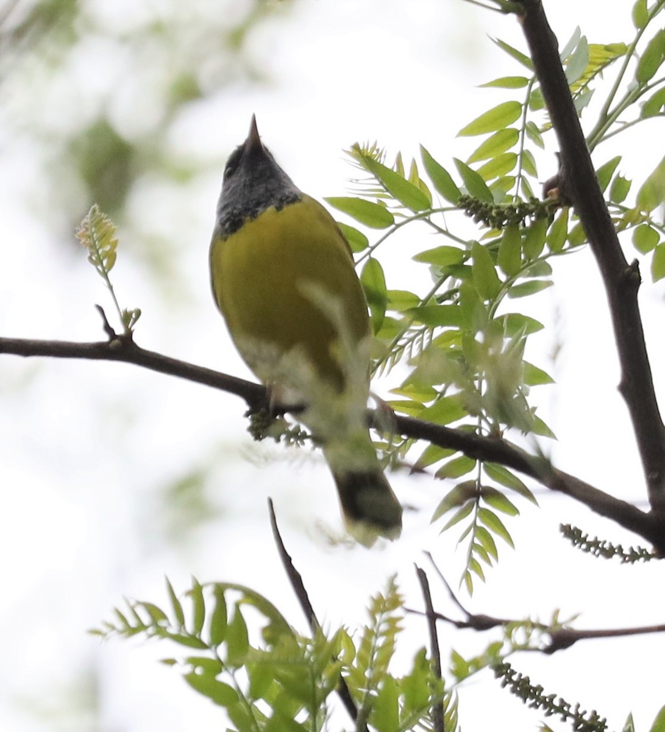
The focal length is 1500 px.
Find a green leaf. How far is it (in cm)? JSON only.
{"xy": [375, 291], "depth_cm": 39.0}
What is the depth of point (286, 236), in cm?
49.9
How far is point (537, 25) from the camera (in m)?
0.300
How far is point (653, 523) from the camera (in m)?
0.266
